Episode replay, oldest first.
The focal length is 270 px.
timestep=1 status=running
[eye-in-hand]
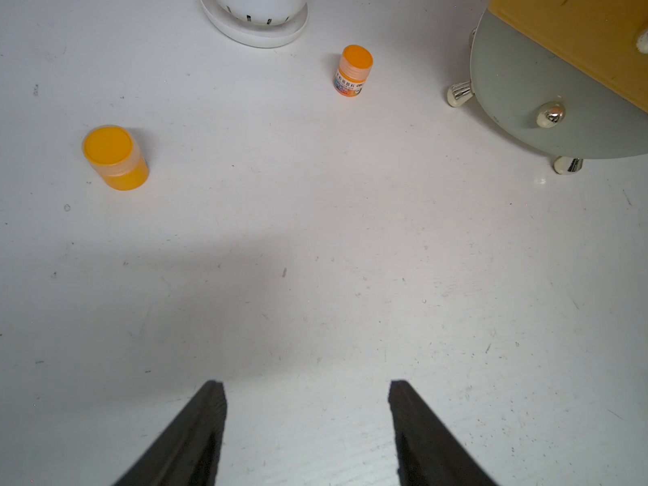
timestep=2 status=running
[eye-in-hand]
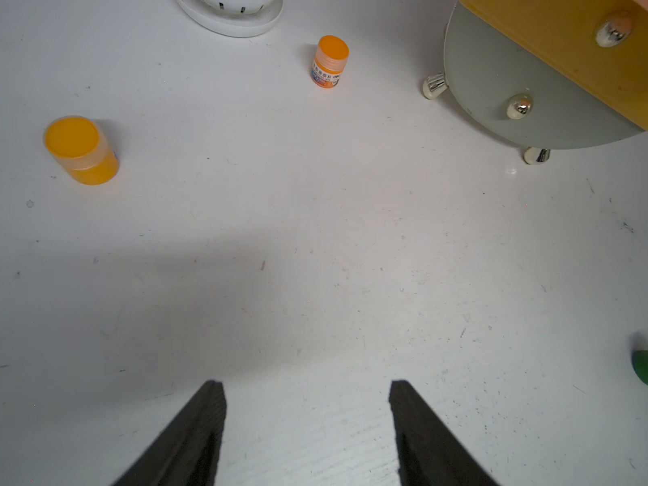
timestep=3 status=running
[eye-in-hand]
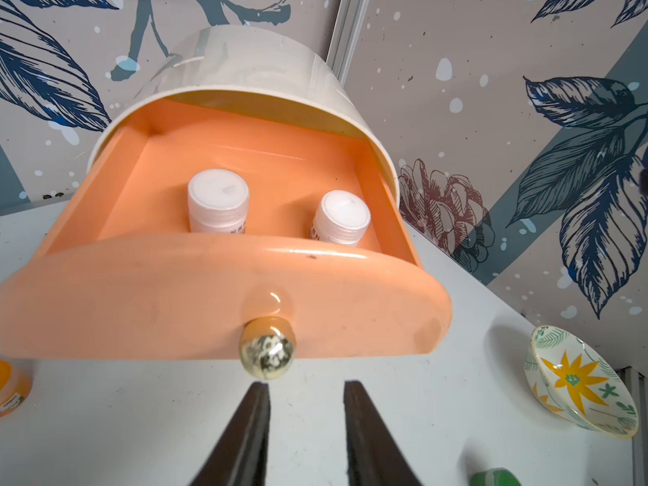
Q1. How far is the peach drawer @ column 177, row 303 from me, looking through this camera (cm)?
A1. about 9.3 cm

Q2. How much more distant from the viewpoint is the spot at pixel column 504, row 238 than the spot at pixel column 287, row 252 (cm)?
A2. about 44.3 cm

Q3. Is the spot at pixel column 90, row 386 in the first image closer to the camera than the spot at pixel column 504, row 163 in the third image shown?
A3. yes

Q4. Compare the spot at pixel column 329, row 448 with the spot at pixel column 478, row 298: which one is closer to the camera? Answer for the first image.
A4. the spot at pixel column 329, row 448

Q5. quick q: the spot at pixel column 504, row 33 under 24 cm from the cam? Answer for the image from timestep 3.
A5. no

